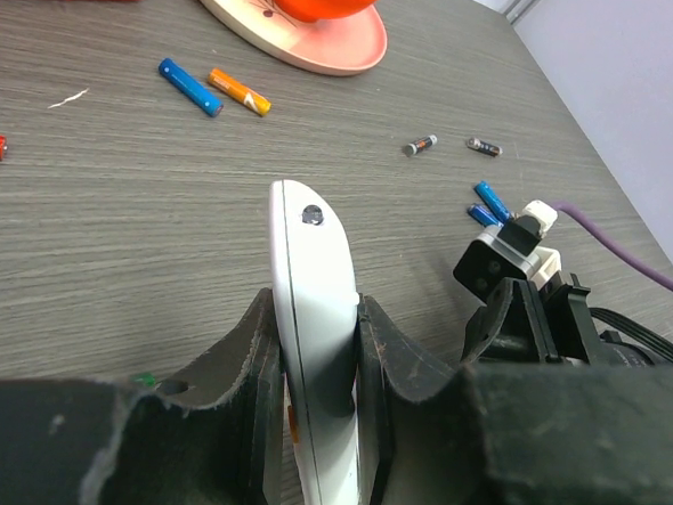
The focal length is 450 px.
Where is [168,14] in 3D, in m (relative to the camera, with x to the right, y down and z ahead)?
(-0.114, -0.161, 0.299)

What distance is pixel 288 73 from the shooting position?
0.338 metres

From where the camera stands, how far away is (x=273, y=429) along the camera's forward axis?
99mm

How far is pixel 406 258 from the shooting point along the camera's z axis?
1.004 feet

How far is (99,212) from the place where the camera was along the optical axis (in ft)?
0.676

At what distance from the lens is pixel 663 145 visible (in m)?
0.605

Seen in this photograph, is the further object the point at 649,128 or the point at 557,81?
the point at 557,81

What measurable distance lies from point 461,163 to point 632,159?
1.247 ft

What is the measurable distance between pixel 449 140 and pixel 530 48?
18.08 inches

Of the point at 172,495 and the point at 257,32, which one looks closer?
the point at 172,495

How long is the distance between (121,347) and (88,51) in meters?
0.174

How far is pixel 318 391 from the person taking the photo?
0.371 ft

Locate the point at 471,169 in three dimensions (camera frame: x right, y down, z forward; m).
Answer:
(0.125, -0.077, 0.416)

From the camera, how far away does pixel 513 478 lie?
3.1 centimetres

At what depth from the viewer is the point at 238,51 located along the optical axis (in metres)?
0.320

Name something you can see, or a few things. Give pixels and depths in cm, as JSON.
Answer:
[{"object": "remote control", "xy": [309, 251], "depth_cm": 10.5}, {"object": "batteries", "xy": [188, 87], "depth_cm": 26.6}]

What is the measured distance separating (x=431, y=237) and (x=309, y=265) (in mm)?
241

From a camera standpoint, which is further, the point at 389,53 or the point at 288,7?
the point at 389,53
